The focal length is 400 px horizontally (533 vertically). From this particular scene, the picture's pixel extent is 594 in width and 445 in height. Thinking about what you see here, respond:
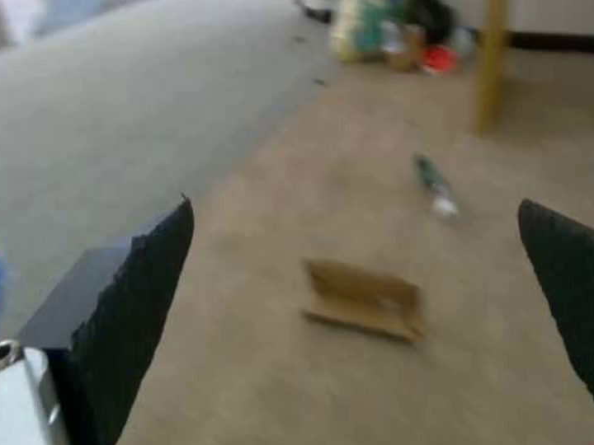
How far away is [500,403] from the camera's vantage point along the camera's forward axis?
0.517 m

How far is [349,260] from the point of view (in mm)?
762

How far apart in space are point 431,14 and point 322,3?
29.36 inches

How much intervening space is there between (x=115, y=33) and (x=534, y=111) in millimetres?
2332

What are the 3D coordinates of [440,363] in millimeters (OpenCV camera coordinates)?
(212, 157, 575)

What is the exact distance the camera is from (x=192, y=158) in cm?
115.9

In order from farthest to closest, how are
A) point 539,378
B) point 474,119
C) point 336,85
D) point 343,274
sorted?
point 336,85
point 474,119
point 343,274
point 539,378

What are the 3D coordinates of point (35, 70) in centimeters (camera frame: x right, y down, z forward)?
(-129.5, -56.9, 204.5)

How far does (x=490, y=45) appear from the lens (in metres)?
0.957

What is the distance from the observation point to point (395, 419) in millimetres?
528

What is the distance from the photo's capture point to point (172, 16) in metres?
2.652

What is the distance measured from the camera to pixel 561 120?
1.022 metres

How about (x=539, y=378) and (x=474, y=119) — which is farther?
(x=474, y=119)

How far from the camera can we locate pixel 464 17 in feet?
4.895

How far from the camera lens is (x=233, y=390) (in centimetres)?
60.1

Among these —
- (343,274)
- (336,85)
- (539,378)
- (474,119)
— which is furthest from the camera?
(336,85)

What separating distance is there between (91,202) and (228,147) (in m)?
0.371

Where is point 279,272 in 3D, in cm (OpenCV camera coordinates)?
(-3.3, 7.1, 76.9)

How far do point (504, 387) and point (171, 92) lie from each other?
4.662 feet

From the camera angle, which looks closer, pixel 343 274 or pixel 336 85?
pixel 343 274

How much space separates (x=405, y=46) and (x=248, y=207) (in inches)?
32.31

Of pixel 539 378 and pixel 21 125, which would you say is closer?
pixel 539 378

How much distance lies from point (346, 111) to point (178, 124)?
560 millimetres
